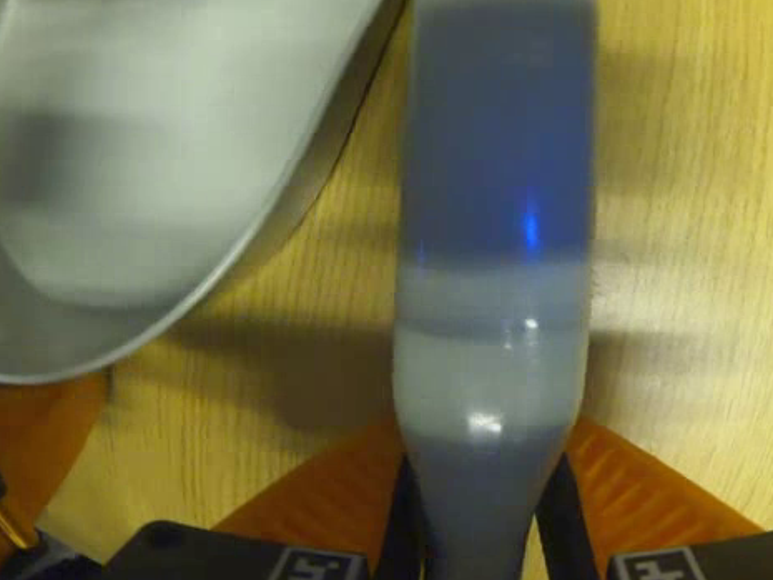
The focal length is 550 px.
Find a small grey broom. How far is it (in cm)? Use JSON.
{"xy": [497, 165], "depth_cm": 8.0}
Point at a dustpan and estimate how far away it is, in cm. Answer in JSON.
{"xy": [125, 150], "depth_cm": 17.6}
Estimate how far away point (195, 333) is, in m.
0.18
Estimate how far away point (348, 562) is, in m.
0.07
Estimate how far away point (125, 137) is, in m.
0.18
